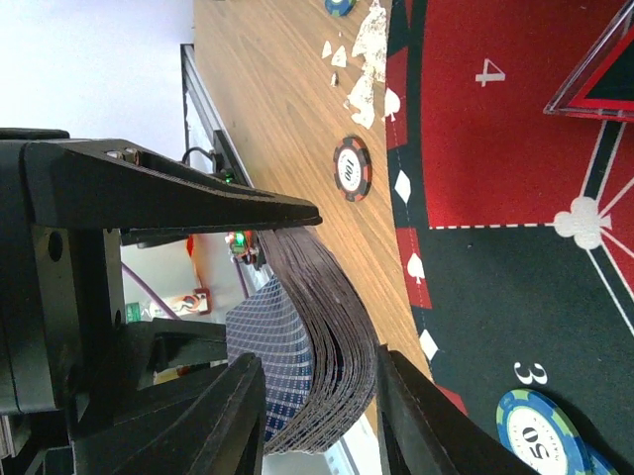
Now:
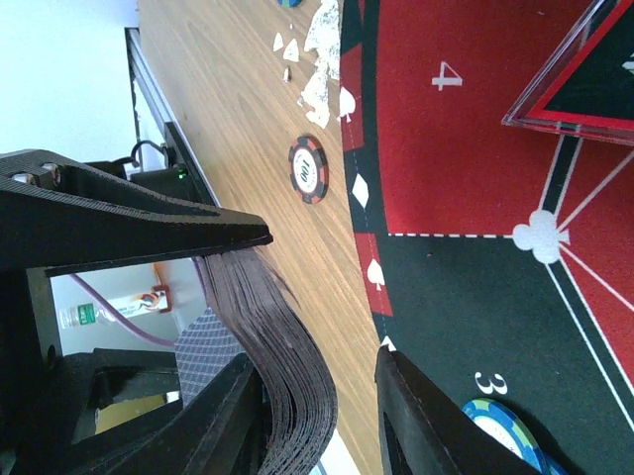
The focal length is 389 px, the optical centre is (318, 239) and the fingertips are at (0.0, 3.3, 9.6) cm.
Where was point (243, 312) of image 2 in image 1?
[293, 266]
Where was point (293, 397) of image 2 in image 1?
[339, 349]
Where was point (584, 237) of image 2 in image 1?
[627, 222]
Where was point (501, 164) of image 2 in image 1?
[543, 154]
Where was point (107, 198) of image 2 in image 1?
[179, 176]
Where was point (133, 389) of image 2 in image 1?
[186, 355]
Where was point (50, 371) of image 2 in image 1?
[116, 332]
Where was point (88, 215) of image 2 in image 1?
[166, 186]
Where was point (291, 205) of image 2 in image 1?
[334, 204]
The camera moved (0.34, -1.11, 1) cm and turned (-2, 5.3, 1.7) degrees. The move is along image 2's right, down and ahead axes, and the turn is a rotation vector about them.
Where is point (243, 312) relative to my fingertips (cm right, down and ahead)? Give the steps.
Same point in image 1: (293, 266)
Lens distortion: small
Corrected for the turn = (293, 266) rotated by (2, -5.3, -1.7) degrees = (257, 254)
Parallax in y = 254 - 312 = -58 px
Pixels from centre = 254 - 239 = 15 px
Depth = (focal length * move down - pixels from centre * move ahead) / parallax = (389 * (-1.11) - 15 * 1) / (-58) = (-431.79 - 15) / (-58) = -446.79 / (-58) = 7.7 cm
Right of the camera = (x - centre x) * depth / focal length = (243 - 318) * 7.7 / 389 = -1.5 cm
Down from the camera = (y - centre y) * depth / focal length = (312 - 239) * 7.7 / 389 = 1.4 cm
Offset = (right, down, depth) - fingertips = (-1.5, 1.4, 7.7) - (0.0, 3.3, 9.6) = (-1.5, -1.9, -1.9) cm
Would the fingertips close on that exact spot? no
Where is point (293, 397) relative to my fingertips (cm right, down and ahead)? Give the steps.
Same point in image 1: (339, 349)
Lens distortion: small
Corrected for the turn = (339, 349) rotated by (2, -5.3, -1.7) degrees = (306, 334)
Parallax in y = 334 - 397 = -63 px
Pixels from centre = 334 - 239 = 95 px
Depth = (focal length * move down - pixels from centre * move ahead) / parallax = (389 * (-1.11) - 95 * 1) / (-63) = (-431.79 - 95) / (-63) = -526.79 / (-63) = 8.4 cm
Right of the camera = (x - centre x) * depth / focal length = (293 - 318) * 8.4 / 389 = -0.5 cm
Down from the camera = (y - centre y) * depth / focal length = (397 - 239) * 8.4 / 389 = 3.4 cm
Offset = (right, down, depth) - fingertips = (-0.5, 3.4, 8.4) - (0.0, 3.3, 9.6) = (-0.5, 0.1, -1.2) cm
Would the fingertips close on that exact spot? yes
